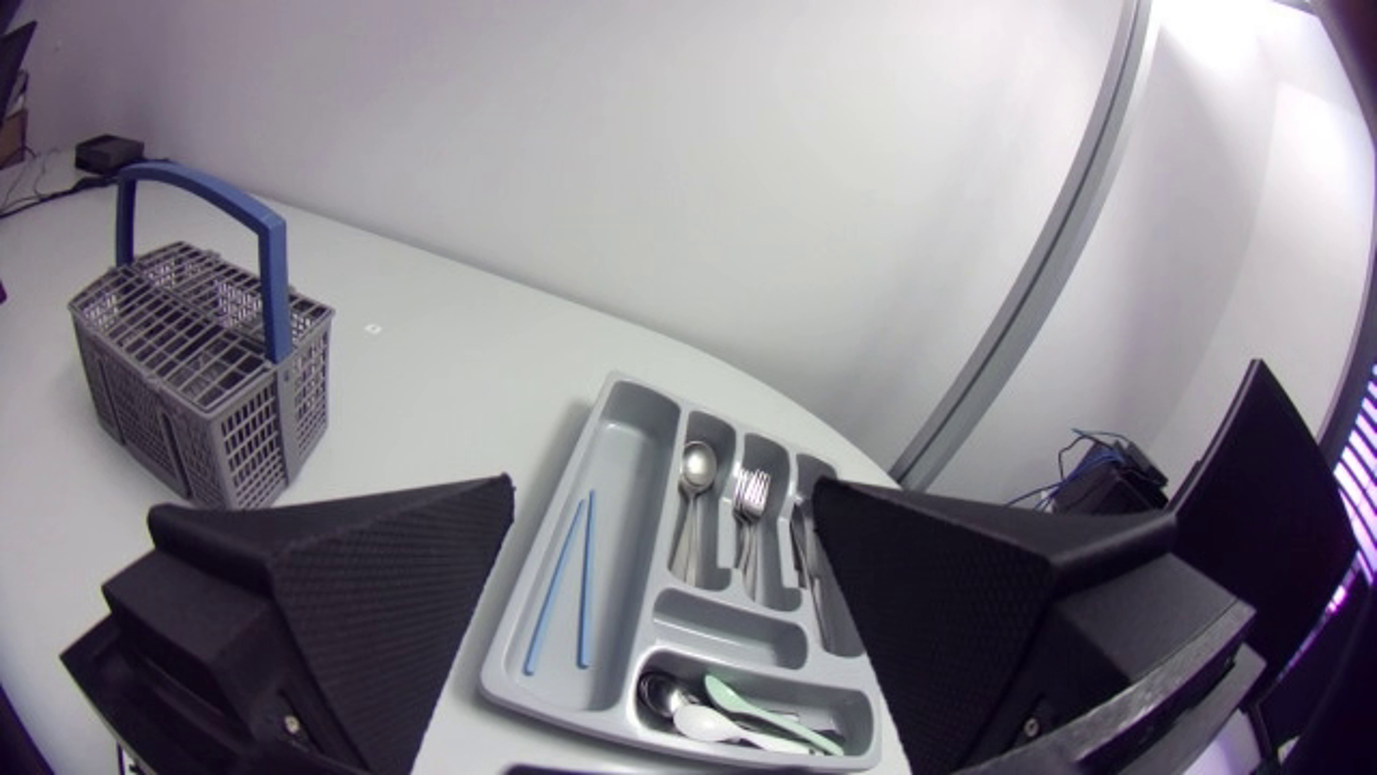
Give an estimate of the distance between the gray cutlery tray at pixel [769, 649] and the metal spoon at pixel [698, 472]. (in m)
Around 0.202 m, point to point.
